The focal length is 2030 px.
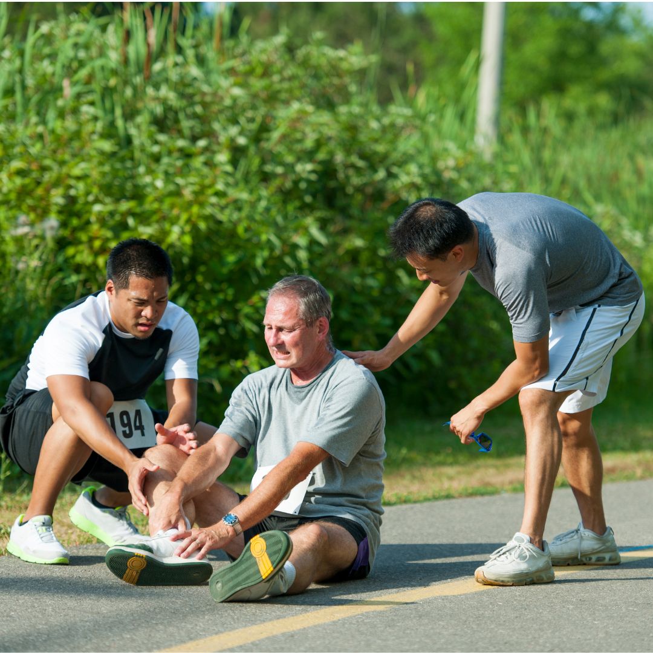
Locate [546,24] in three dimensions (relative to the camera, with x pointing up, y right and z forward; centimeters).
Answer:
(873, 637, 5881)

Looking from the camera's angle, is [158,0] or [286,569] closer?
[286,569]

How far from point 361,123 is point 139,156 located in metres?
3.19

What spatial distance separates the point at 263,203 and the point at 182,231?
3.84 ft

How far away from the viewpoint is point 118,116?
54.6ft

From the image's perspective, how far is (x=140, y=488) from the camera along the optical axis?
823 cm

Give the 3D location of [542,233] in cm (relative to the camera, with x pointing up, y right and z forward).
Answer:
(39, 90, 848)

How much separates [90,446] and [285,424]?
991 mm

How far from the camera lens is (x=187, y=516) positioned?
8445 millimetres

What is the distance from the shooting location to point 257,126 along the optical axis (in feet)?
58.2

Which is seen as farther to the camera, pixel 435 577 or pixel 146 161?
pixel 146 161

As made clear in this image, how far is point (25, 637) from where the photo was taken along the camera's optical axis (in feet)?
22.5

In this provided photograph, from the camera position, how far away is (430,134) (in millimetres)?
22125

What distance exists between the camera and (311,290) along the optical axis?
8406 mm

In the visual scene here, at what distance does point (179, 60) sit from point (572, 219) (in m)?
9.50

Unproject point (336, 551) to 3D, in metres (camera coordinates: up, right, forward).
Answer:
(-0.90, 0.04, 8.14)

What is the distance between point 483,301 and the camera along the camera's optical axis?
20.2 m

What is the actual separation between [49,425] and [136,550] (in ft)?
6.00

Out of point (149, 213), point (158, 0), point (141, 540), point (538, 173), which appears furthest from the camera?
point (538, 173)

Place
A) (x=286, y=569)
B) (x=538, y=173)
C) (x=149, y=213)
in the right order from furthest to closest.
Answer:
(x=538, y=173) → (x=149, y=213) → (x=286, y=569)

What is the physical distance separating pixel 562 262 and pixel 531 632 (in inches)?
79.0

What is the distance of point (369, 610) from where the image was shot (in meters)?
7.66
